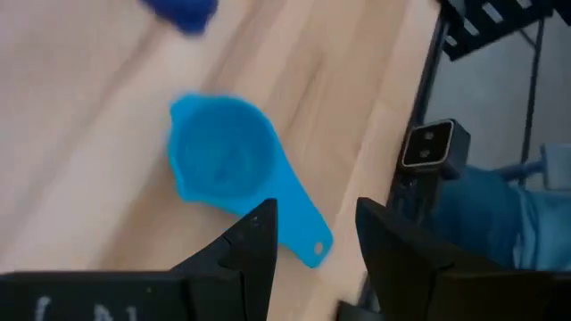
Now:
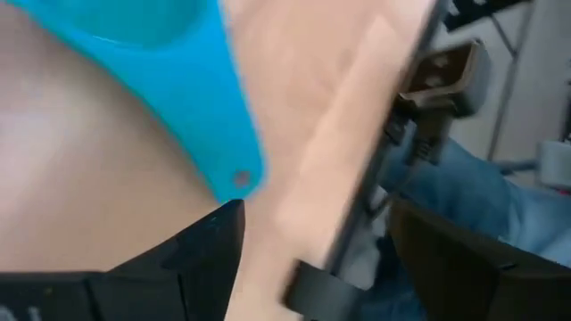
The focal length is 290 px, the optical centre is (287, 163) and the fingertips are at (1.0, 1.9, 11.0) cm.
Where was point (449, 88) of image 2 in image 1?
[436, 160]
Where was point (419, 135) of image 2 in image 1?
[420, 194]
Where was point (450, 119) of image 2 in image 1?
[441, 181]
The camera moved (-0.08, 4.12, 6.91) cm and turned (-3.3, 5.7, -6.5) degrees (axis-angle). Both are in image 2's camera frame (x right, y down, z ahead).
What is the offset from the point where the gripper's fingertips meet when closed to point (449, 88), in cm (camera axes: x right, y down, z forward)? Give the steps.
Match in image 1: (436, 160)
Lens distortion: small
Without the rotation = (436, 160) rotated by (3.3, -5.7, 6.5) degrees = (402, 158)
Parallax in y = 158 − 88 = 70 px
Pixels from centre = 158 − 163 = -5 px
Depth = (focal length × move down − pixels from centre × move ahead) ÷ parallax = (290 × 4.12 − (-5) × 6.91) ÷ 70 = (1194.8 − (-34.55)) ÷ 70 = 1229.35 ÷ 70 = 17.6 cm
Right of the camera = (x − centre x) × depth ÷ focal length = (449 − 287) × 17.6 ÷ 290 = 9.8 cm
Down from the camera = (y − centre y) × depth ÷ focal length = (88 − 163) × 17.6 ÷ 290 = -4.6 cm
From the fingertips = (right, down, depth) − fingertips = (9.8, -4.6, 17.6) − (1.0, 1.9, 11.0) = (8.8, -6.5, 6.6) cm
Between the fingers? no
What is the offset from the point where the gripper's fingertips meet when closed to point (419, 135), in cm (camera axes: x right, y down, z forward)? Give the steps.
Match in image 1: (420, 194)
Lens distortion: small
Without the rotation = (420, 194) rotated by (3.3, -5.7, 6.5) degrees = (383, 189)
Parallax in y = 189 − 135 = 54 px
Pixels from centre = 189 − 163 = 26 px
Depth = (focal length × move down − pixels from centre × move ahead) ÷ parallax = (290 × 4.12 − 26 × 6.91) ÷ 54 = (1194.8 − 179.66) ÷ 54 = 1015.14 ÷ 54 = 18.8 cm
Right of the camera = (x − centre x) × depth ÷ focal length = (419 − 287) × 18.8 ÷ 290 = 8.6 cm
Down from the camera = (y − centre y) × depth ÷ focal length = (135 − 163) × 18.8 ÷ 290 = -1.8 cm
From the fingertips = (right, down, depth) − fingertips = (8.6, -1.8, 18.8) − (1.0, 1.9, 11.0) = (7.6, -3.7, 7.8) cm
Between the fingers? no
